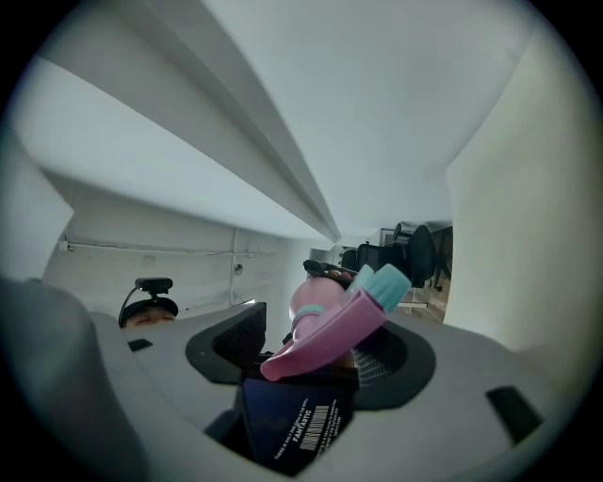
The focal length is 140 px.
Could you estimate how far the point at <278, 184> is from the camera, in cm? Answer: 73.1 cm.
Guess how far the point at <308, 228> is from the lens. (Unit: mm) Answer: 1495 mm.
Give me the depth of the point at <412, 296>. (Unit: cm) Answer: 189.0 cm.
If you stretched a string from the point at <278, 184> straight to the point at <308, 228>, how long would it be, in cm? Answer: 80.5 cm.
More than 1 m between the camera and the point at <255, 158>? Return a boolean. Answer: False
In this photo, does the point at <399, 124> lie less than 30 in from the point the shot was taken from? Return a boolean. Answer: True
